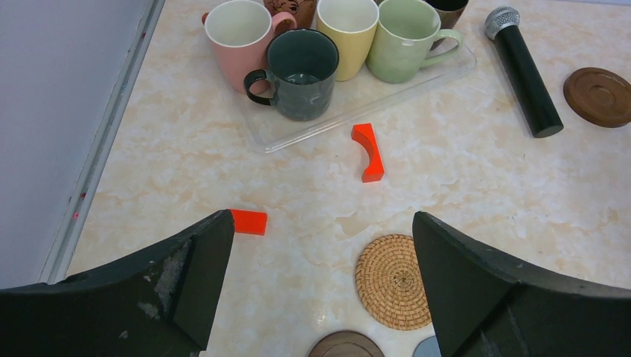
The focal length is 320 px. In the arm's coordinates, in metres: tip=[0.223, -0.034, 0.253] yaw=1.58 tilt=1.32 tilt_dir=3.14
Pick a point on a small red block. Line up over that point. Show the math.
Small red block: at (251, 221)
Spot straight below the gripper: (310, 288)
Offset right in the image ≈ -0.072 m
Offset up in the image ≈ 0.075 m
Image right, in the arm's axes = (cos(yaw), sin(yaw)) = (cos(1.58), sin(1.58)) = (-0.009, 1.000)
Image up, in the arm's axes = (-sin(yaw), cos(yaw)) = (-1.000, -0.009)
Move = offset right · image right + offset up · image up = -0.072 · (-0.009, 1.000) + 0.075 · (-1.000, -0.009) = (-0.074, -0.073) m
Target = tip + move = (0.223, -0.034) + (-0.074, -0.073) = (0.149, -0.107) m
Length of the move = √((-0.074)² + (-0.073)²) = 0.104 m
Lined up before the move (within 0.02 m)? 0.104 ≥ 0.02, so no
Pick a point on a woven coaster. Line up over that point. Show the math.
Woven coaster: at (388, 282)
Spot straight below the gripper: (310, 288)
Offset right in the image ≈ 0.090 m
Offset up in the image ≈ 0.007 m
Image right, in the arm's axes = (cos(yaw), sin(yaw)) = (cos(1.58), sin(1.58)) = (-0.009, 1.000)
Image up, in the arm's axes = (-sin(yaw), cos(yaw)) = (-1.000, -0.009)
Move = offset right · image right + offset up · image up = 0.090 · (-0.009, 1.000) + 0.007 · (-1.000, -0.009) = (-0.008, 0.090) m
Target = tip + move = (0.223, -0.034) + (-0.008, 0.090) = (0.215, 0.056) m
Length of the move = √((-0.008)² + 0.090²) = 0.090 m
Lined up before the move (within 0.02 m)? 0.090 ≥ 0.02, so no
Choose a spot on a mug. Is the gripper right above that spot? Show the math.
Mug: at (303, 55)
Spot straight below the gripper: (310, 288)
Offset right in the image ≈ -0.016 m
Offset up in the image ≈ 0.296 m
Image right, in the arm's axes = (cos(yaw), sin(yaw)) = (cos(1.58), sin(1.58)) = (-0.009, 1.000)
Image up, in the arm's axes = (-sin(yaw), cos(yaw)) = (-1.000, -0.009)
Move = offset right · image right + offset up · image up = -0.016 · (-0.009, 1.000) + 0.296 · (-1.000, -0.009) = (-0.296, -0.019) m
Target = tip + move = (0.223, -0.034) + (-0.296, -0.019) = (-0.073, -0.053) m
Length of the move = √((-0.296)² + (-0.019)²) = 0.297 m
Lined up (within 0.02 m)? 0.297 ≥ 0.02, so no
